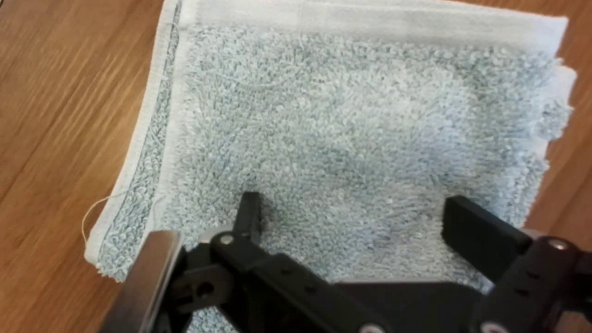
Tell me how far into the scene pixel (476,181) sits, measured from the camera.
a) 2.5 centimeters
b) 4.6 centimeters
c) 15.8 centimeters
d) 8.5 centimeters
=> c) 15.8 centimeters
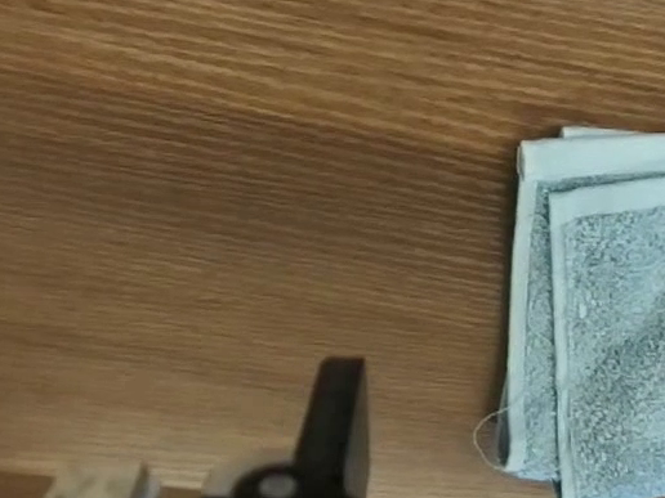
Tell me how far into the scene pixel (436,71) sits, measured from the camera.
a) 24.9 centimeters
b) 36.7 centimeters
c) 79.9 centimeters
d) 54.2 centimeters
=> b) 36.7 centimeters
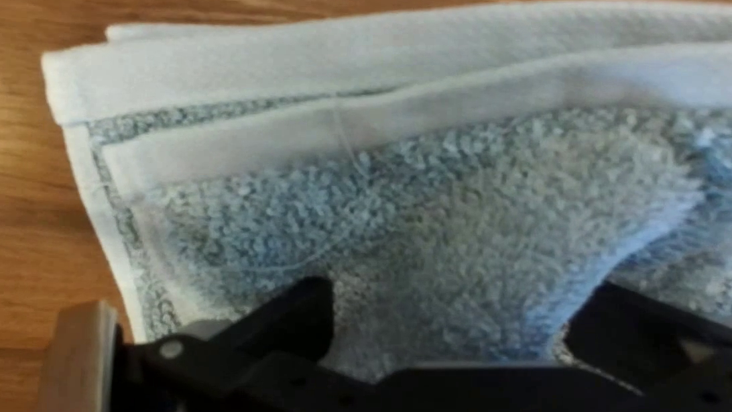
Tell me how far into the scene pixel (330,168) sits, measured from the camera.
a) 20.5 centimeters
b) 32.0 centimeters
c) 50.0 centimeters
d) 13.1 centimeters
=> d) 13.1 centimeters
